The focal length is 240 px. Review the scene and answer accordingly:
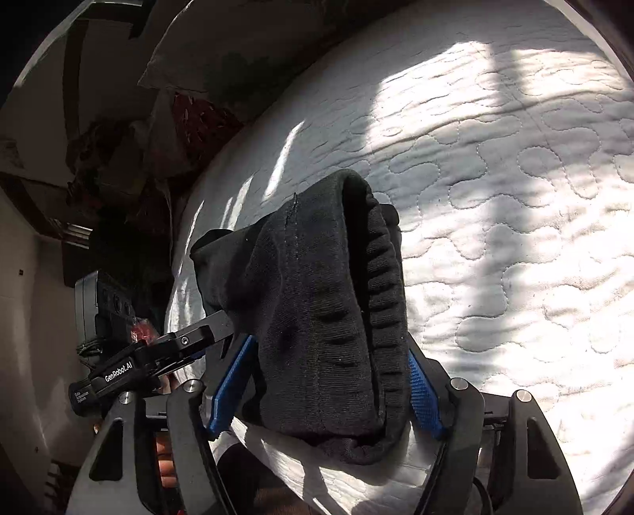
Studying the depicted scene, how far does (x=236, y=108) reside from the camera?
381mm

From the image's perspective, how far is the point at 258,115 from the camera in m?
0.38

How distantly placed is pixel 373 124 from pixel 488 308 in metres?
0.14

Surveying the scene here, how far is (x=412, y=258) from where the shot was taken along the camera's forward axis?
0.383 ft

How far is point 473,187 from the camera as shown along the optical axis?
9.7 centimetres

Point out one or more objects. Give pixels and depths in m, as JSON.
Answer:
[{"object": "pants", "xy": [328, 316], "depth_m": 0.093}]

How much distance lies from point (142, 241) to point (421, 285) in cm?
86.8

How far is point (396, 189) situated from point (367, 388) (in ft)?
0.35

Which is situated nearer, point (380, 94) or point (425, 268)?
point (425, 268)

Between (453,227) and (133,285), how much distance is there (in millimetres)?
746

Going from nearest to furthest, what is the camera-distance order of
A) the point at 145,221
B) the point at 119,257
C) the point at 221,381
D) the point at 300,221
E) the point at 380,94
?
the point at 221,381 → the point at 300,221 → the point at 380,94 → the point at 119,257 → the point at 145,221

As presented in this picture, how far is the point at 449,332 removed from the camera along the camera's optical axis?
0.317 ft

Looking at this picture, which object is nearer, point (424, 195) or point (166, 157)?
point (424, 195)

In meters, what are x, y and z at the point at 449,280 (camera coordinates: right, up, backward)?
(0.058, -0.004, -0.101)

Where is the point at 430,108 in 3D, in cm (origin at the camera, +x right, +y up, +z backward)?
(6.8, 10.3, -11.7)

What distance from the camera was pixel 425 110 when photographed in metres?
0.12

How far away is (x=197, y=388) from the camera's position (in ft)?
0.23

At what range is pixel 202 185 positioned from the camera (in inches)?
21.76
